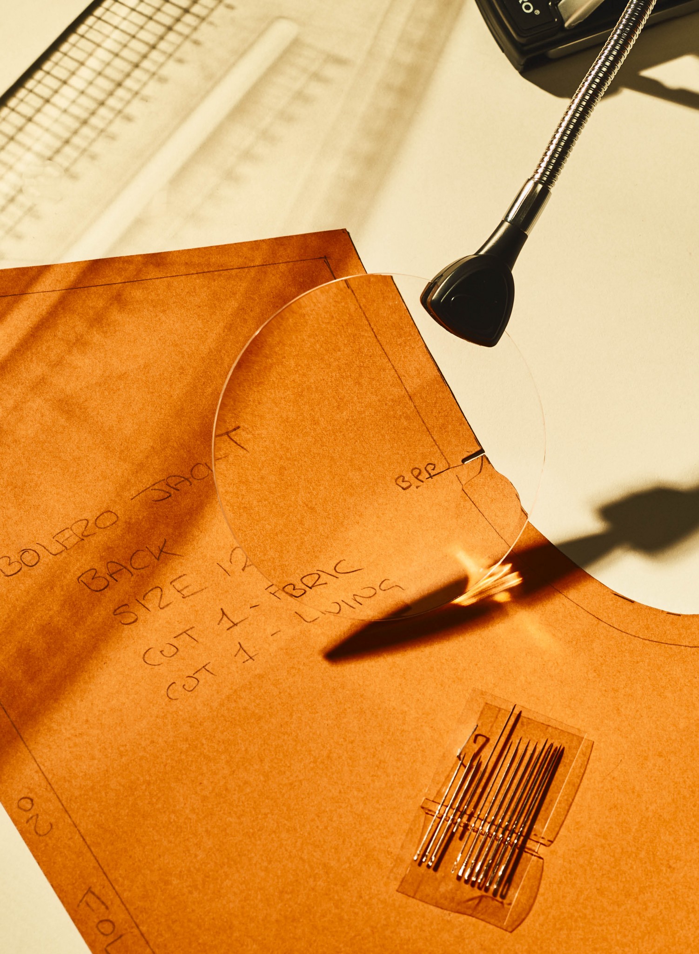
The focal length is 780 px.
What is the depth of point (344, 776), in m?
0.211
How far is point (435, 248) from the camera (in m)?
0.243
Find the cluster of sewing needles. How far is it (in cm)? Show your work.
Position in the image: (491, 809)
Endpoints: (457, 878), (520, 710)
Apparent size = √((520 − 457)² + (878 − 710)²) = 179 px
Real size ≈ 4.8 cm
Depth = focal length × real size / apparent size = 780 × 4.8 / 179 = 20.9 cm
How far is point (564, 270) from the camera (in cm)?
24.0
